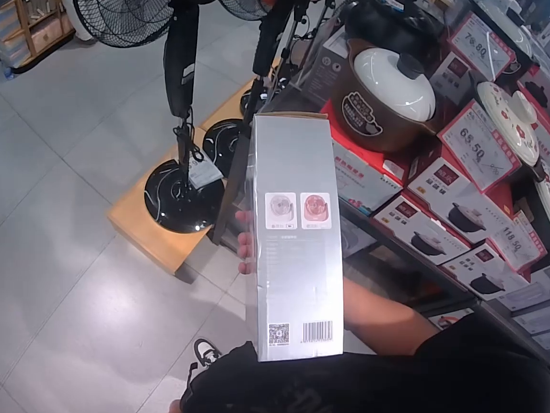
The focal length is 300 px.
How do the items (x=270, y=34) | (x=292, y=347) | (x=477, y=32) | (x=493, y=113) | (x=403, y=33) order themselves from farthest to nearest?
(x=270, y=34) > (x=403, y=33) > (x=477, y=32) > (x=493, y=113) > (x=292, y=347)

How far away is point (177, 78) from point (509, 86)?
887 millimetres

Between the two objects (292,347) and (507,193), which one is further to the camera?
(507,193)

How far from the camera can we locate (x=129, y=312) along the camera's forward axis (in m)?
1.151

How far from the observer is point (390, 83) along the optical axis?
0.505 metres

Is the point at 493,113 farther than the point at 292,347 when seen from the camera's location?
Yes

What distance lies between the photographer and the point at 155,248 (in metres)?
1.145

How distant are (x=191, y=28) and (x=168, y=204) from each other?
3.197 ft

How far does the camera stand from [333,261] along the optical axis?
0.245 m

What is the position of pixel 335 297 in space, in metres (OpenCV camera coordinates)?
(0.052, 0.076, 0.236)

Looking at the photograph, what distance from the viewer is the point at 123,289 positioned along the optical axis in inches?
47.18

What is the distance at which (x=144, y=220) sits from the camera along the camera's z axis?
1.178 metres

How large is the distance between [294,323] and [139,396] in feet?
4.006

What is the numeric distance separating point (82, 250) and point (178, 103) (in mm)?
907

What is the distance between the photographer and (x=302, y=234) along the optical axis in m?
0.247

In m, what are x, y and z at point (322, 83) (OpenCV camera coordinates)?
(0.130, -0.324, 0.730)

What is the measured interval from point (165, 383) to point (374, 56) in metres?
1.394

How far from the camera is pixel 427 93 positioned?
512mm

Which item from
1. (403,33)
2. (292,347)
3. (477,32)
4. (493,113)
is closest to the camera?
(292,347)

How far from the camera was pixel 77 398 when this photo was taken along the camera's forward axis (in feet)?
2.899

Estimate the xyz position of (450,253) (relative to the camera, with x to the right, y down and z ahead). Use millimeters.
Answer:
(425, 117, 616)

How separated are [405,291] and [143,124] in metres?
1.713
